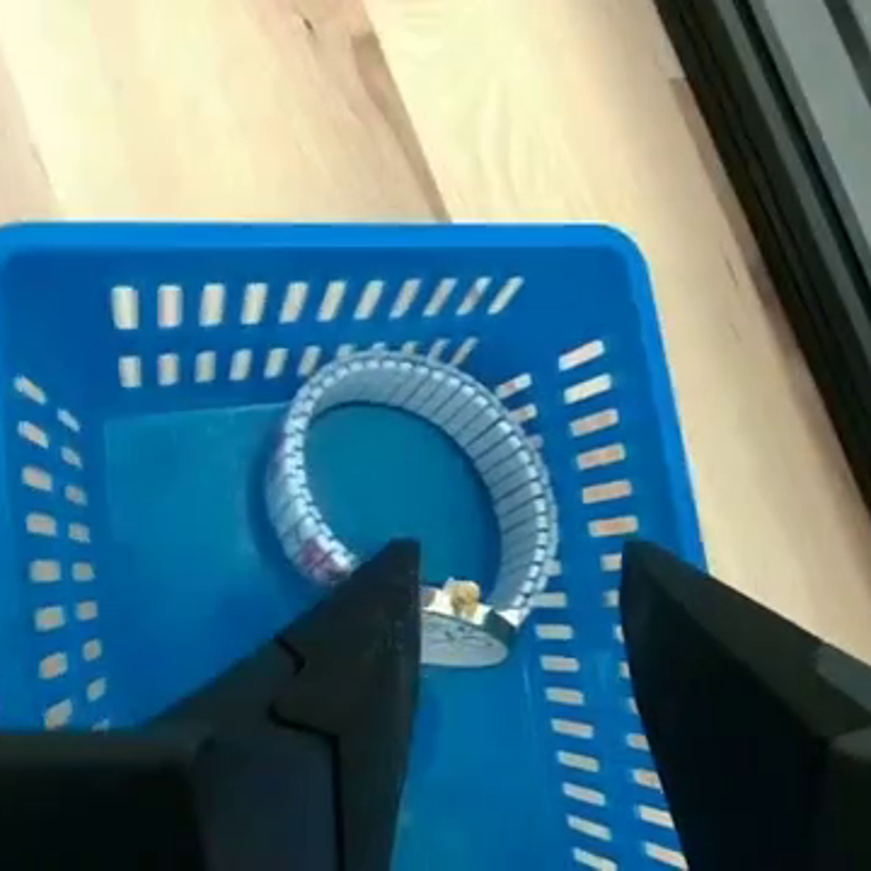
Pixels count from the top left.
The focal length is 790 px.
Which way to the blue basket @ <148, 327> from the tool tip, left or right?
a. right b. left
b. left
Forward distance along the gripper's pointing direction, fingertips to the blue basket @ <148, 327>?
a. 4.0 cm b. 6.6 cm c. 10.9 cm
a. 4.0 cm
